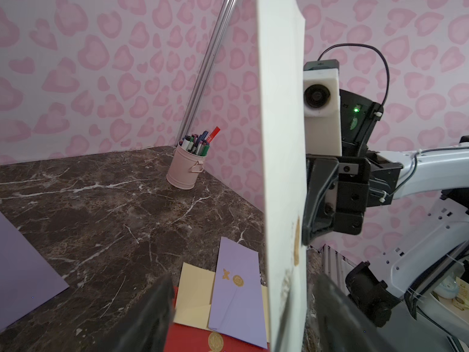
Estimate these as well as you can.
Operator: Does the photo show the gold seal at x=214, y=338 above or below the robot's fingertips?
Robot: below
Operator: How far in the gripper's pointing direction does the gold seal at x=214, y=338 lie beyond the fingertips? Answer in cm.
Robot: 11.4 centimeters
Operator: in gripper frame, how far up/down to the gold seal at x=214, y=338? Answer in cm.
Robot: down: 28.6 centimeters
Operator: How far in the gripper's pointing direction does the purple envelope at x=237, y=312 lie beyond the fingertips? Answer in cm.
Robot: 16.2 centimeters
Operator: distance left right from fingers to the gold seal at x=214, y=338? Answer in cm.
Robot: left: 4.6 centimeters
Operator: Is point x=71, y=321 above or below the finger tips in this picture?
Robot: below
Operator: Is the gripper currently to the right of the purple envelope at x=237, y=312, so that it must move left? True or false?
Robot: true
